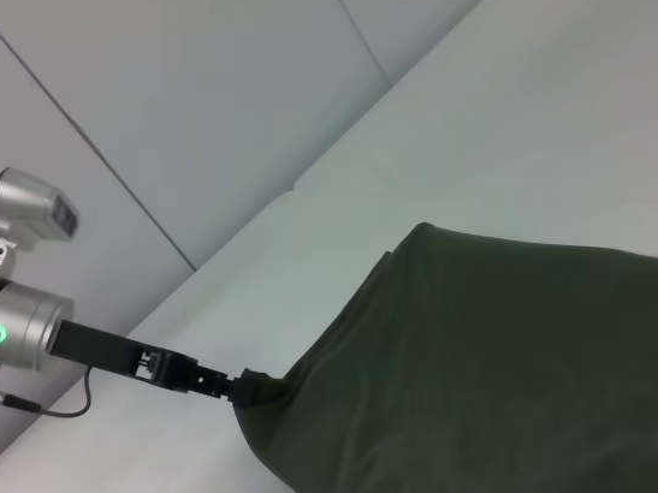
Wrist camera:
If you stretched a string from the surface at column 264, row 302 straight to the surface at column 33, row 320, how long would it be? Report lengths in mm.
302 millimeters
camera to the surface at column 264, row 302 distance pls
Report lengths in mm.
731 millimeters
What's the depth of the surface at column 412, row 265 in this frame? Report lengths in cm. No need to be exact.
59 centimeters
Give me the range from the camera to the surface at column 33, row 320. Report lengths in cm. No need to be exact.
45 centimeters
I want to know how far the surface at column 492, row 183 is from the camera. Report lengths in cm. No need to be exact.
65 centimeters
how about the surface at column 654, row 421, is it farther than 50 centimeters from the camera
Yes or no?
no
